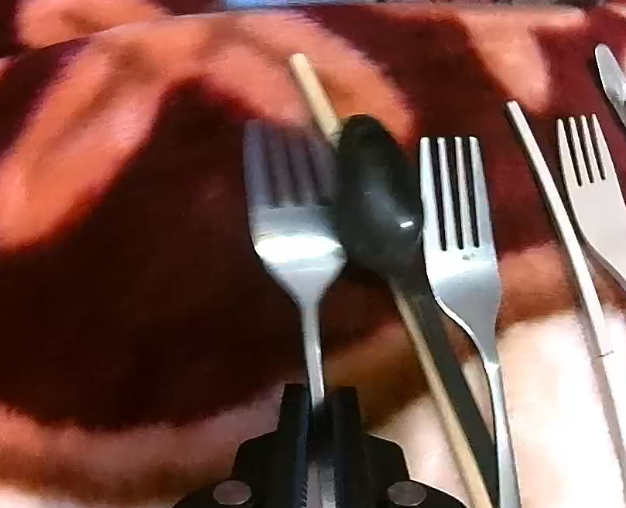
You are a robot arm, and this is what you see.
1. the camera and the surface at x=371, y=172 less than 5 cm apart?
No.
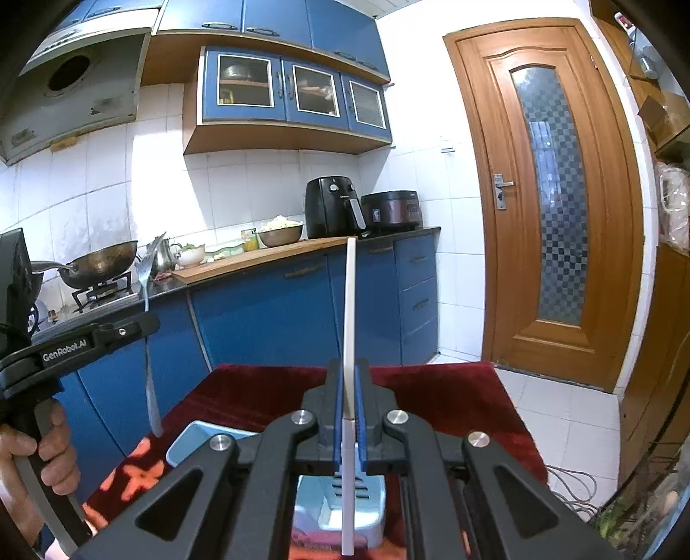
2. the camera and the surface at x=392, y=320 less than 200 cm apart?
Yes.
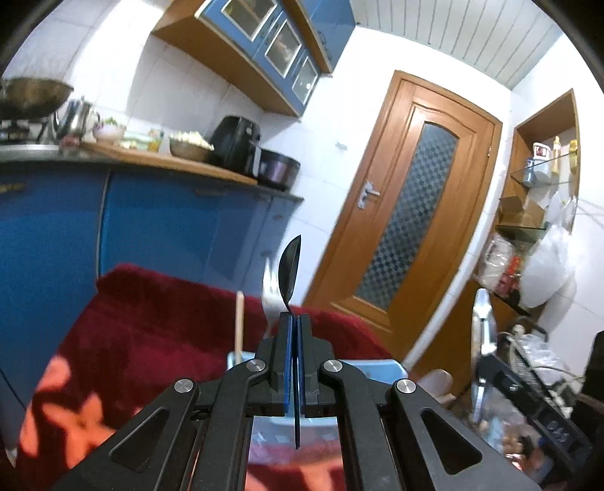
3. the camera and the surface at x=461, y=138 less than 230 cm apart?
Yes.
